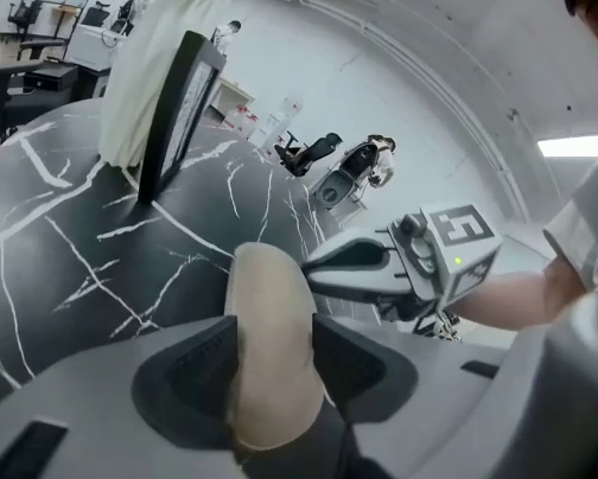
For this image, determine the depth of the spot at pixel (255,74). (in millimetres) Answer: About 2518 millimetres
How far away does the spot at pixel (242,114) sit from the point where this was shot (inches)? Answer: About 94.3 inches
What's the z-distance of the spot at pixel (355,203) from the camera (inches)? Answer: About 104.3 inches
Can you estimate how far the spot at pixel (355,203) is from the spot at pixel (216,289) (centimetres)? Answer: About 272.9 centimetres
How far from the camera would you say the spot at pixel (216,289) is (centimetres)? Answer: About 15.0 centimetres
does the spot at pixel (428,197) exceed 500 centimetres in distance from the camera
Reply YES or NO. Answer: NO
